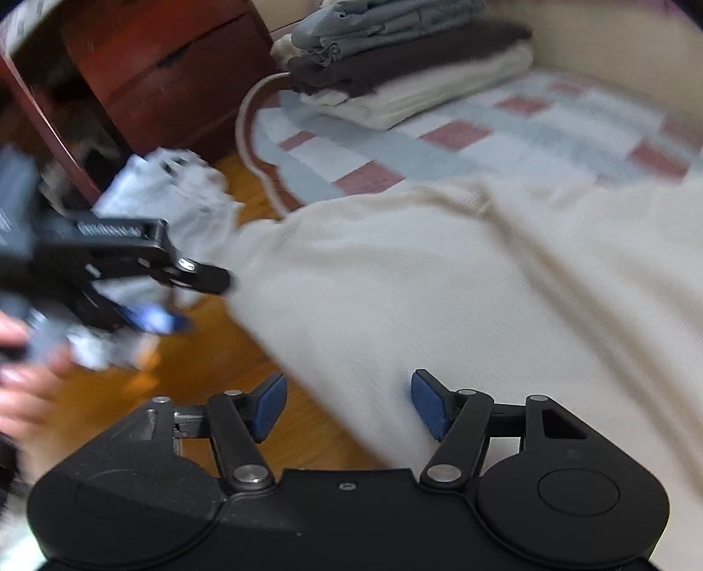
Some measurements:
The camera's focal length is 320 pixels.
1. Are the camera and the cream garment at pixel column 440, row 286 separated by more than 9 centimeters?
Yes.
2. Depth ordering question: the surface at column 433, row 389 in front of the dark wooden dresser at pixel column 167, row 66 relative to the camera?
Yes.
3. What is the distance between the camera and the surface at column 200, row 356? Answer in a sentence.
The depth is 26.9 centimeters.
